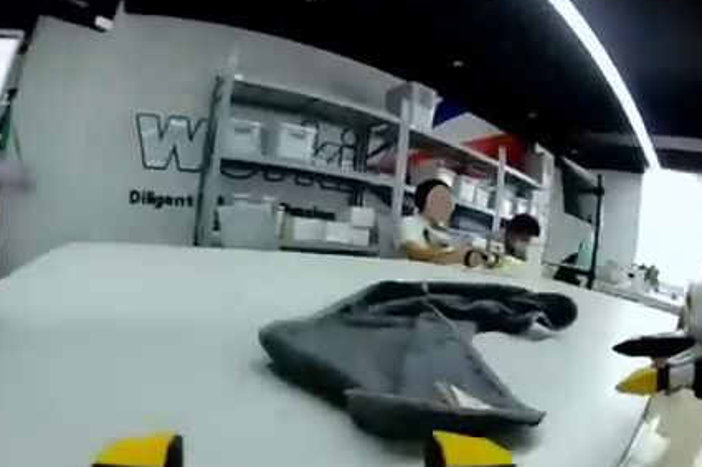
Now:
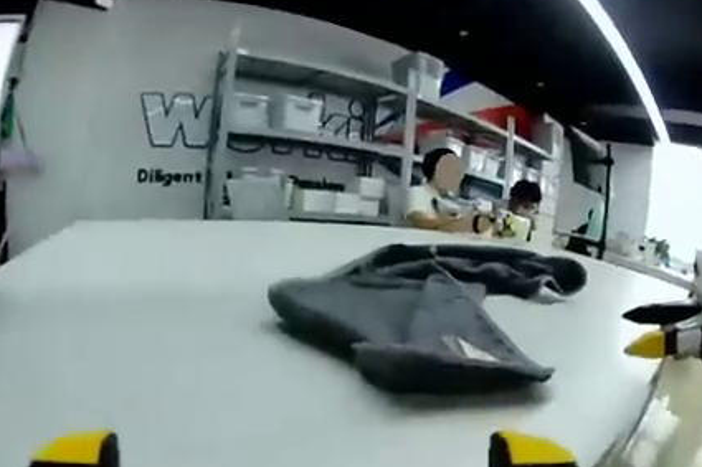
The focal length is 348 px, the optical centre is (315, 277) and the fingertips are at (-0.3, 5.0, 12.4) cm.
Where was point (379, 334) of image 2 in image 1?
[371, 381]
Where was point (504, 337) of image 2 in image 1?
[495, 378]
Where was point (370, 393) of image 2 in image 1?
[362, 439]
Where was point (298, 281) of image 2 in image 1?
[289, 322]
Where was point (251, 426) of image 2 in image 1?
out of view
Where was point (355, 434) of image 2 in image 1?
out of view
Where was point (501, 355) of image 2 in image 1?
[493, 401]
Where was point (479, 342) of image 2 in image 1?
[472, 388]
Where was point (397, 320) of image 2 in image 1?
[389, 365]
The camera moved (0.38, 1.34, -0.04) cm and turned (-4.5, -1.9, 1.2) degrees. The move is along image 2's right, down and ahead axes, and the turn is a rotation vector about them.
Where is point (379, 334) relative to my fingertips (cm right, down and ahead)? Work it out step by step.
In image 1: (371, 381)
Lens distortion: too large to triangulate
Estimated depth ~ 27.6 cm
Right of the camera = (x - centre x) * depth / focal length = (379 - 315) * 27.6 / 348 = 5.1 cm
Down from the camera = (y - centre y) * depth / focal length = (334 - 277) * 27.6 / 348 = 4.5 cm
Offset = (right, down, depth) - fingertips = (5.1, 4.5, 27.6) - (-0.3, 5.0, 12.4) = (5.4, -0.5, 15.2) cm
Is that point where the fingertips would close? no
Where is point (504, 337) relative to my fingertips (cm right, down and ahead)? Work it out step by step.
In image 1: (495, 378)
Lens distortion: too large to triangulate
Estimated depth ~ 30.7 cm
Right of the camera ~ 19.0 cm
Down from the camera ~ 6.0 cm
Offset = (right, down, depth) - fingertips = (19.0, 6.0, 30.7) - (-0.3, 5.0, 12.4) = (19.3, 1.0, 18.3) cm
Is that point where the fingertips would close? no
